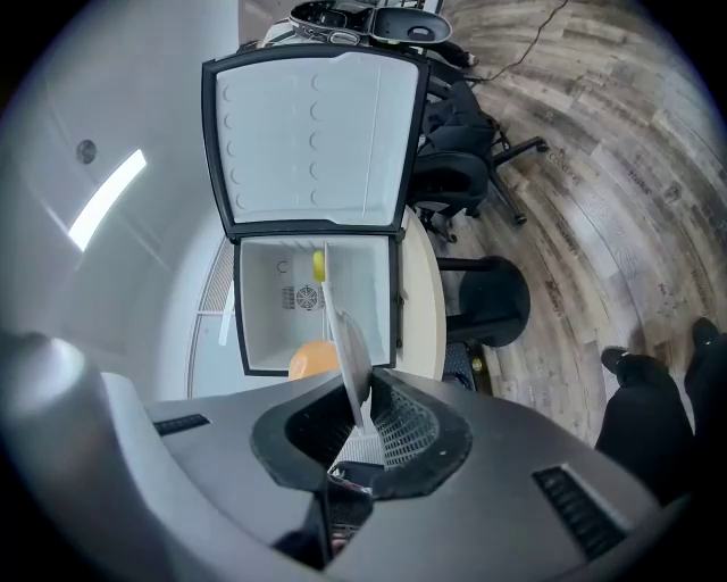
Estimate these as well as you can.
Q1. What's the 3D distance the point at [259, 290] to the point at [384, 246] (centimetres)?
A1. 42 cm

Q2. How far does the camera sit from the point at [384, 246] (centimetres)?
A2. 48 cm

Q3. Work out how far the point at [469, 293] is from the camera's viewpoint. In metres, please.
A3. 1.08 m

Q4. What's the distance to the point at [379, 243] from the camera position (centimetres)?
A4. 49 cm

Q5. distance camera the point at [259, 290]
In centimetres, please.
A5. 50 cm

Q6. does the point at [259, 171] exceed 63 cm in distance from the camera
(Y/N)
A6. N

